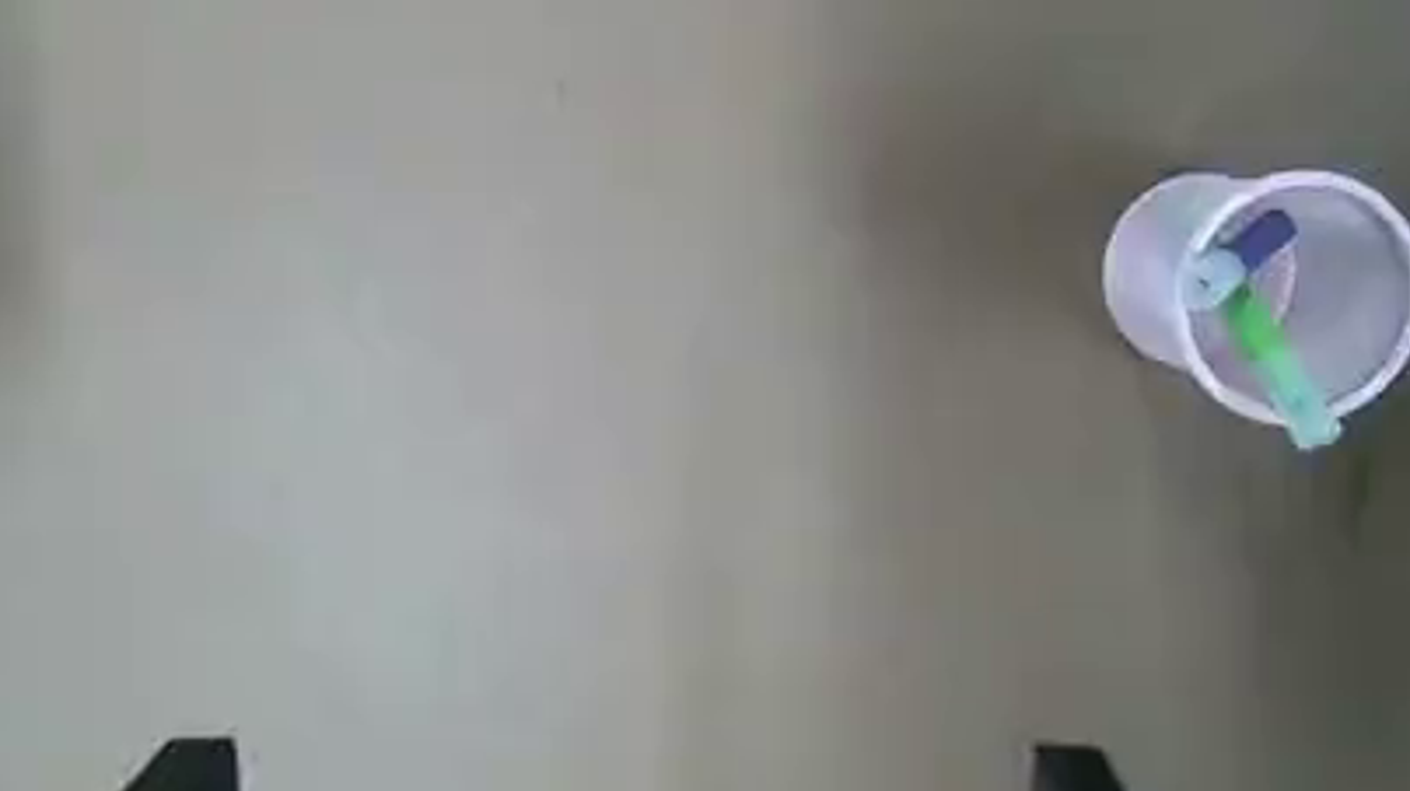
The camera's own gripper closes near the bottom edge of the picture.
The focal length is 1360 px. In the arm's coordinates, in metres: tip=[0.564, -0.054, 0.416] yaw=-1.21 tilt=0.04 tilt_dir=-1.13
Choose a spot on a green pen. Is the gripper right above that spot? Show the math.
Green pen: at (1285, 369)
Going straight down, the gripper lands at: (675, 323)
Gap right in the image ≈ 0.214 m
Gap up in the image ≈ -0.007 m
Image right, in the arm's axes = (cos(yaw), sin(yaw)) = (cos(-1.21), sin(-1.21)) = (0.353, -0.936)
Image up, in the arm's axes = (-sin(yaw), cos(yaw)) = (0.936, 0.353)
Move = gap right · image right + gap up · image up = 0.214 · (0.353, -0.936) + (-0.007) · (0.936, 0.353) = (0.069, -0.203) m
Goal = tip + move = (0.564, -0.054) + (0.069, -0.203) = (0.633, -0.257) m
Distance to move = √(0.069² + (-0.203)²) = 0.214 m
Lined up (within 0.02 m)? 0.214 ≥ 0.02, so no
